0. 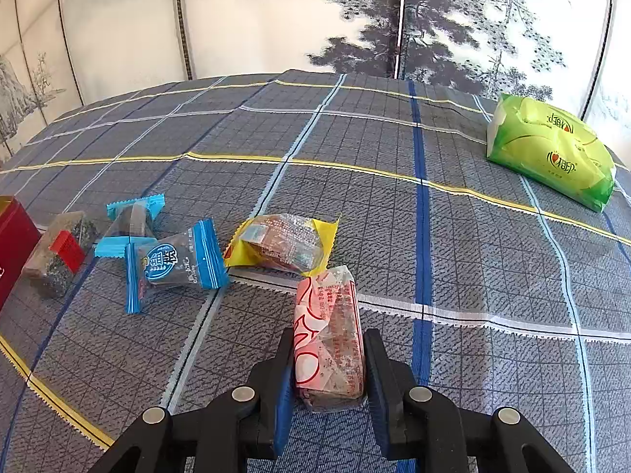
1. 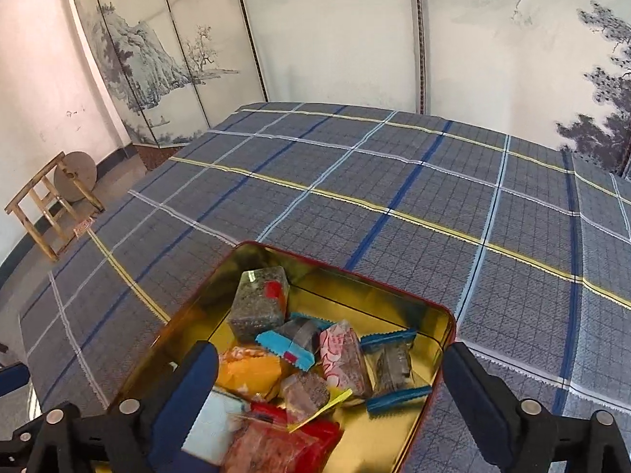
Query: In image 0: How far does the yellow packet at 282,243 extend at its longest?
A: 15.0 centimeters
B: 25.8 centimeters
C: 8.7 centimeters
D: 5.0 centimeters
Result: D
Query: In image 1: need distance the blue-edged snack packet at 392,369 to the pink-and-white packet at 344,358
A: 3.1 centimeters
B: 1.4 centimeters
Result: A
